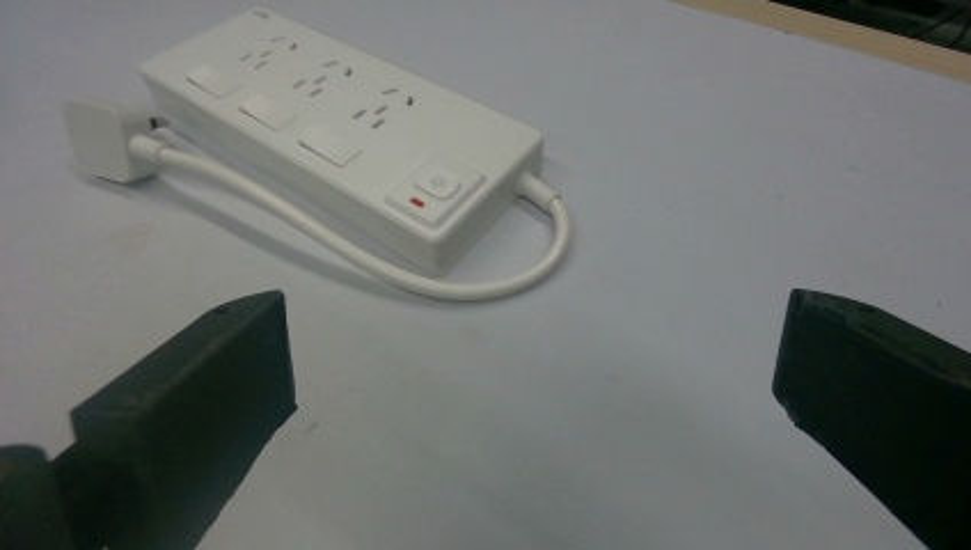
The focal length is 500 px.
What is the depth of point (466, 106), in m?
0.252
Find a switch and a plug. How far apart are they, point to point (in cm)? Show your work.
Switch: at (257, 106), depth ≈ 25.0 cm
Plug: at (106, 122), depth ≈ 23.1 cm
Difference across the image ≈ 6.4 cm
Depth difference = 25.0 - 23.1 = 1.9 cm
Straight-line distance = sqrt(difference across the image^2 + depth difference^2) = sqrt(6.4^2 + 1.9^2) = 6.7 cm
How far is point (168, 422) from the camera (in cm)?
6.1
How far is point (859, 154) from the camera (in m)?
0.273
